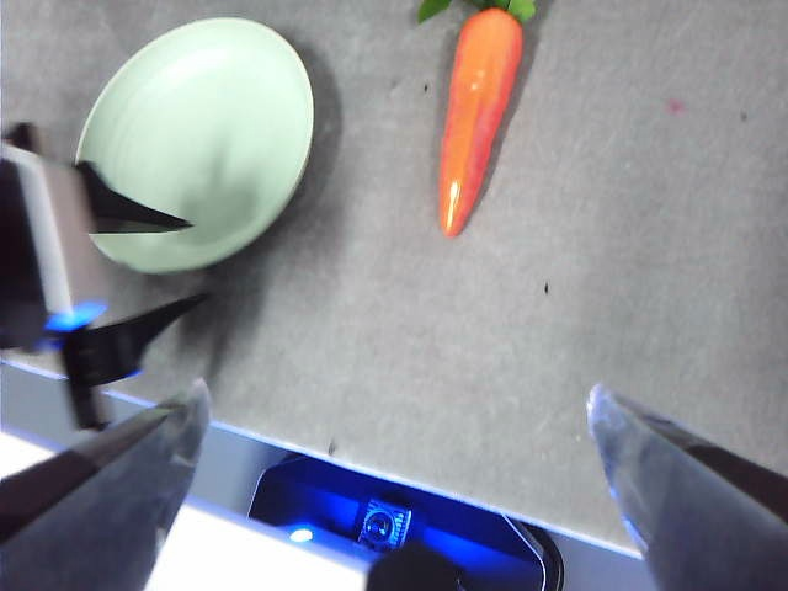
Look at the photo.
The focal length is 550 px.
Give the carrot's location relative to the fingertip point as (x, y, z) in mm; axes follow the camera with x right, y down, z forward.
[51, -170, 202]

